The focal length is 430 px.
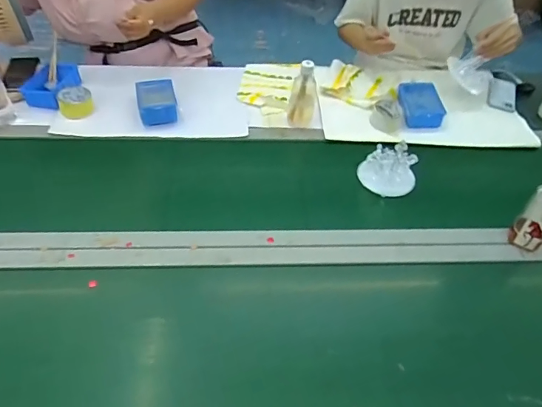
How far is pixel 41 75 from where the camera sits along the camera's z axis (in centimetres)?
116.6

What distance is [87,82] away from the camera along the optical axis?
3.757 feet

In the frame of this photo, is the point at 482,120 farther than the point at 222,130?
Yes

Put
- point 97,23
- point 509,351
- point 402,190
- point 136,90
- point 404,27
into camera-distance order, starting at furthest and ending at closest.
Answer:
1. point 404,27
2. point 97,23
3. point 136,90
4. point 402,190
5. point 509,351

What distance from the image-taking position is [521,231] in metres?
0.874

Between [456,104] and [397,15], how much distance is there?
0.349 metres

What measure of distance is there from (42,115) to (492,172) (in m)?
1.217

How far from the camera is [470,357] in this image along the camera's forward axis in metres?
0.836

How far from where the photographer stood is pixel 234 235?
2.843 feet

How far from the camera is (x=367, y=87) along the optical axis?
1269 mm

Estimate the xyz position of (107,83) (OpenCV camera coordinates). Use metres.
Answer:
(-0.438, -0.320, 1.144)

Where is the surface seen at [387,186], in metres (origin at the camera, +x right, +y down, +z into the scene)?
(0.275, -0.041, 1.009)

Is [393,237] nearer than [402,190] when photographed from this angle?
Yes

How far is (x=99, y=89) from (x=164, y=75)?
0.583ft

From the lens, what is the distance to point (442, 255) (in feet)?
2.830

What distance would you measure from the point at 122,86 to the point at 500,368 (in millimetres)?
1083

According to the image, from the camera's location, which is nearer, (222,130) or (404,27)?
(222,130)

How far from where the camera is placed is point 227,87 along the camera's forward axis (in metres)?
1.229

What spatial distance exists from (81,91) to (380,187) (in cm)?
80.7

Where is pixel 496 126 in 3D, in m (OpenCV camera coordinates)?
(0.642, -0.220, 1.225)

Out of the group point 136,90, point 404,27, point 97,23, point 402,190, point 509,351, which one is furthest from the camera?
point 404,27

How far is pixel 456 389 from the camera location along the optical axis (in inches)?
32.05

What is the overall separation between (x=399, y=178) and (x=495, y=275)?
13.17 inches
